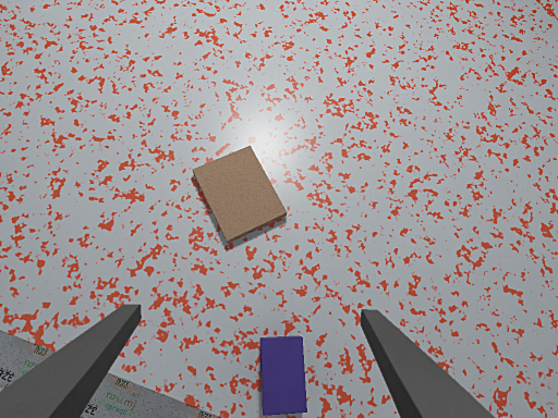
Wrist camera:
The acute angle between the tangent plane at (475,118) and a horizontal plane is 0 degrees.
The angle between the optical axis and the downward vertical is 19 degrees.
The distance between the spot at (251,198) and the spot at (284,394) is 0.223 m.
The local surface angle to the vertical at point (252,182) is 90 degrees.
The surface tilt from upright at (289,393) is 90 degrees.
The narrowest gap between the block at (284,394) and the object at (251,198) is 0.117 m.
